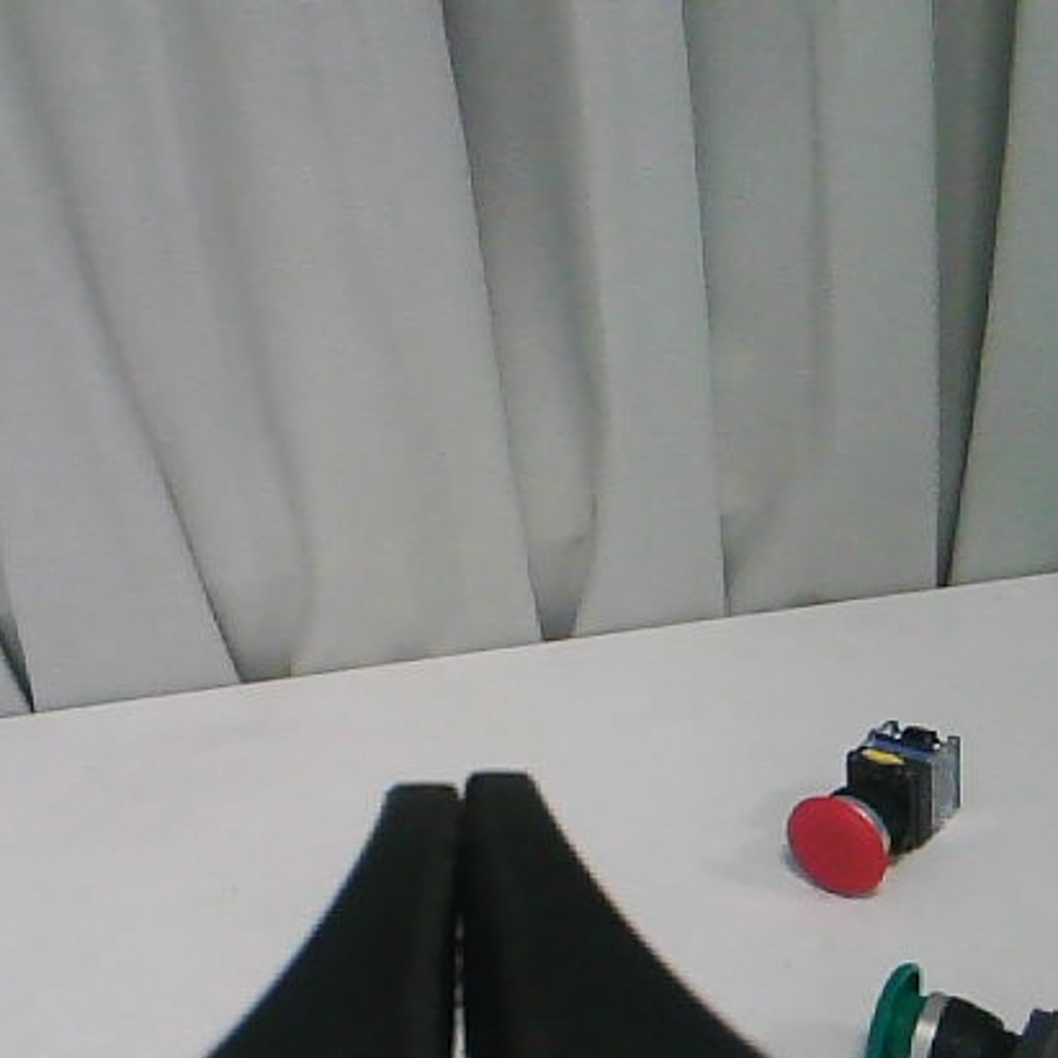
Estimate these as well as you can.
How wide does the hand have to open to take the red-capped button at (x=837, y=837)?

Probably around 36 millimeters.

